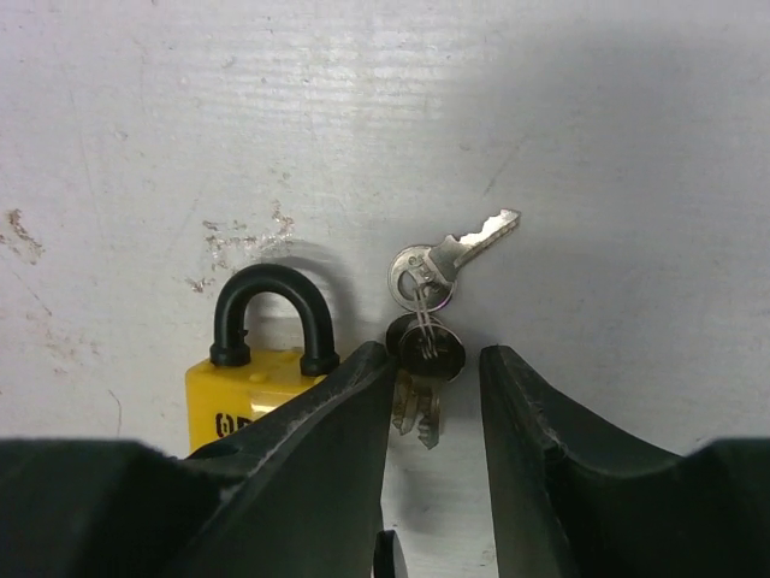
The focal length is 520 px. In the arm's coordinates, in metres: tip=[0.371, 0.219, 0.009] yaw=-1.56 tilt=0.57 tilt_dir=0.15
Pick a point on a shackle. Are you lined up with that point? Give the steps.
Shackle: at (266, 277)
Where the gripper would land: (434, 352)
Gap right in the picture ≈ -0.044 m
Gap up in the picture ≈ 0.023 m
Picture right, in the arm's axes = (cos(yaw), sin(yaw)) = (cos(-1.56), sin(-1.56)) = (0.011, -1.000)
Picture up, in the arm's axes = (-sin(yaw), cos(yaw)) = (1.000, 0.011)
Move = gap right × picture right + gap up × picture up = -0.044 × (0.011, -1.000) + 0.023 × (1.000, 0.011) = (0.023, 0.044) m
Target = tip + move = (0.371, 0.219) + (0.023, 0.044) = (0.394, 0.263) m
Distance to move = √(0.023² + 0.044²) = 0.050 m
Lined up (within 0.02 m)? 0.050 ≥ 0.02, so no
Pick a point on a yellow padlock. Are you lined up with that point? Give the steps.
Yellow padlock: at (244, 379)
Where the gripper would land: (434, 352)
Gap right in the picture ≈ -0.047 m
Gap up in the picture ≈ 0.000 m
Picture right, in the arm's axes = (cos(yaw), sin(yaw)) = (cos(-1.56), sin(-1.56)) = (0.011, -1.000)
Picture up, in the arm's axes = (-sin(yaw), cos(yaw)) = (1.000, 0.011)
Move = gap right × picture right + gap up × picture up = -0.047 × (0.011, -1.000) + 0.000 × (1.000, 0.011) = (-0.001, 0.047) m
Target = tip + move = (0.371, 0.219) + (-0.001, 0.047) = (0.370, 0.266) m
Distance to move = √((-0.001)² + 0.047²) = 0.047 m
Lined up (within 0.02 m)? 0.047 ≥ 0.02, so no
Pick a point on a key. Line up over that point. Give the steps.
Key: at (425, 267)
Where the gripper would land: (434, 352)
Gap right in the picture ≈ -0.003 m
Gap up in the picture ≈ 0.025 m
Picture right, in the arm's axes = (cos(yaw), sin(yaw)) = (cos(-1.56), sin(-1.56)) = (0.011, -1.000)
Picture up, in the arm's axes = (-sin(yaw), cos(yaw)) = (1.000, 0.011)
Move = gap right × picture right + gap up × picture up = -0.003 × (0.011, -1.000) + 0.025 × (1.000, 0.011) = (0.025, 0.003) m
Target = tip + move = (0.371, 0.219) + (0.025, 0.003) = (0.396, 0.222) m
Distance to move = √(0.025² + 0.003²) = 0.025 m
Lined up already (within 0.02 m)? 0.025 ≥ 0.02, so no
